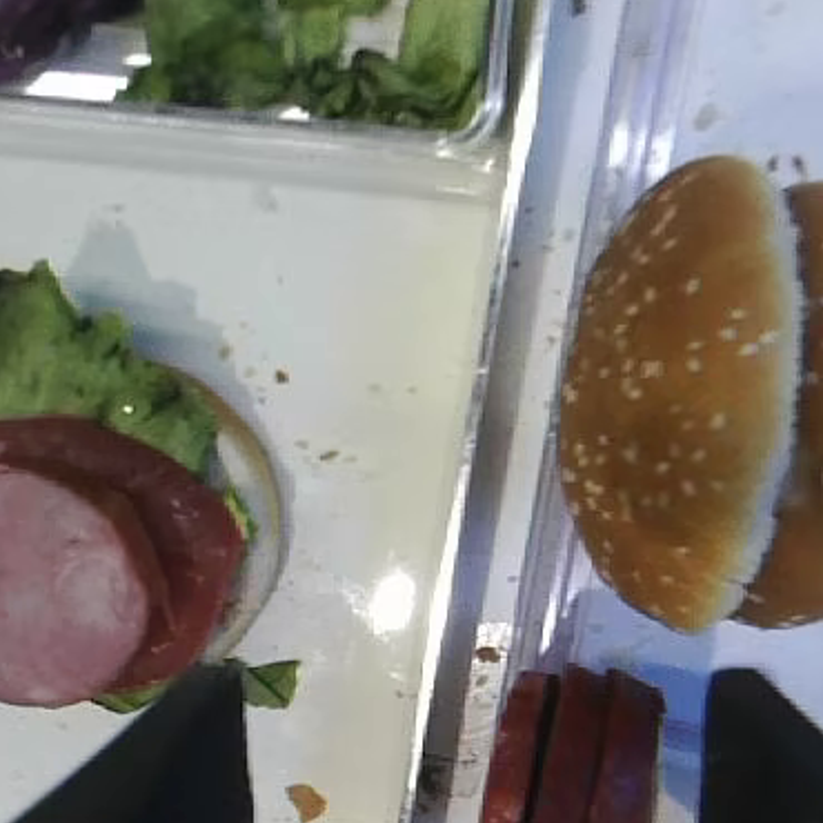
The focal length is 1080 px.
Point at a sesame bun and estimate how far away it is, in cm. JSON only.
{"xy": [681, 368], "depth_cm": 18.9}
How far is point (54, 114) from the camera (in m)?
0.29
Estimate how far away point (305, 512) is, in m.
0.30
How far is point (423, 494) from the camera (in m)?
0.29
